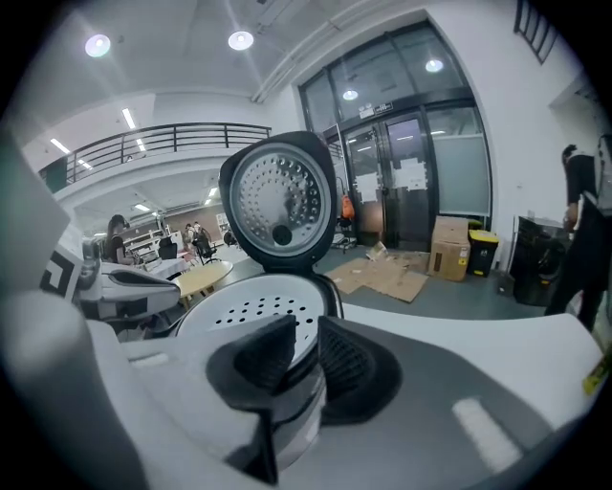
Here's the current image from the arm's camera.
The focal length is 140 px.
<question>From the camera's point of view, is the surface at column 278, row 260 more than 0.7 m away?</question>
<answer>no</answer>
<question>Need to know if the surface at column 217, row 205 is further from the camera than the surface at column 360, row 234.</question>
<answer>yes</answer>
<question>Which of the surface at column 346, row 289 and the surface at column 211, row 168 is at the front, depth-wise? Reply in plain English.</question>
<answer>That would be the surface at column 346, row 289.</answer>
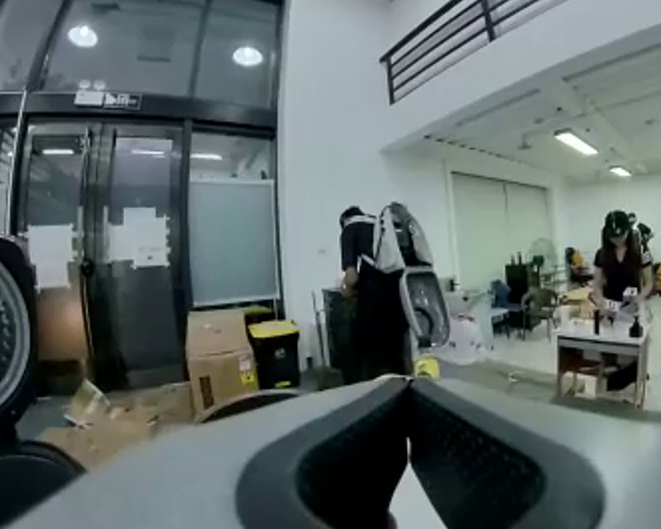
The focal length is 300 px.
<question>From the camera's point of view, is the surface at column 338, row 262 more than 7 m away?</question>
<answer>no</answer>
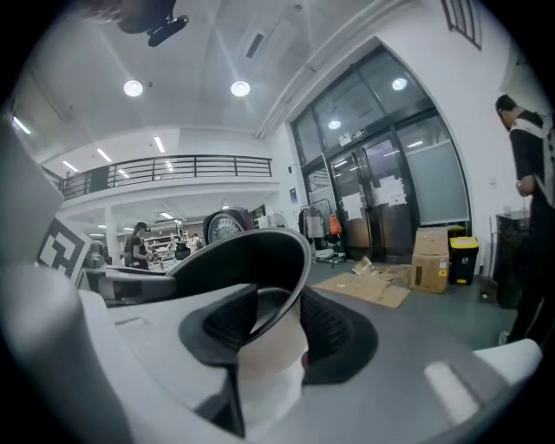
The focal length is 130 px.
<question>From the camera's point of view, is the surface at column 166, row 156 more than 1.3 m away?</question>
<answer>yes</answer>
